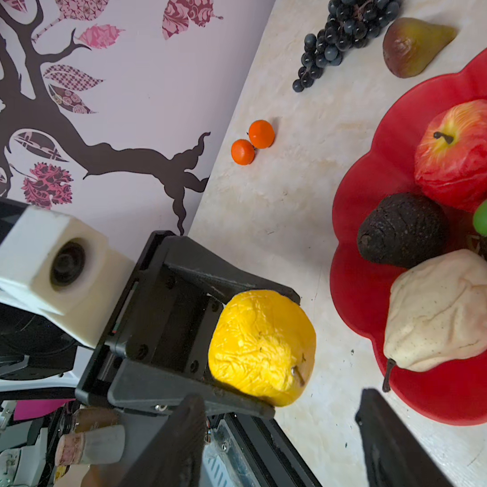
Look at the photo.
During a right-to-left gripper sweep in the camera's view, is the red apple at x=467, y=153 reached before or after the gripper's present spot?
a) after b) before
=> b)
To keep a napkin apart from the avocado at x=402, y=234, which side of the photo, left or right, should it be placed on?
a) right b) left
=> b)
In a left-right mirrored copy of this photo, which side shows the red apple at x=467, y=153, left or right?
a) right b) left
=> b)
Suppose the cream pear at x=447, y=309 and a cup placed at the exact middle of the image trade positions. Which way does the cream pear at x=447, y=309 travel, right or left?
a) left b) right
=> a)
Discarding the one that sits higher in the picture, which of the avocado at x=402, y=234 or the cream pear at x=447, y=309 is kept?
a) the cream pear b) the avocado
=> a)
